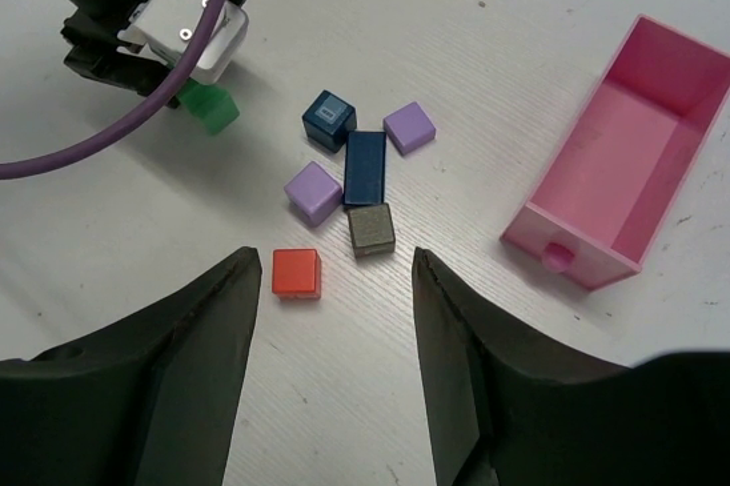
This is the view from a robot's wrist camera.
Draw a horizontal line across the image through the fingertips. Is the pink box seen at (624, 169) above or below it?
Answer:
Above.
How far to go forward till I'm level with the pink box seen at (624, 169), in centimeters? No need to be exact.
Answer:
19 cm.
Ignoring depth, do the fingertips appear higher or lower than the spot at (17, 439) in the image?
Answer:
Higher.
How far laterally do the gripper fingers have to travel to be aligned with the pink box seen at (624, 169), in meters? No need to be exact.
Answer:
Right 0.21 m.
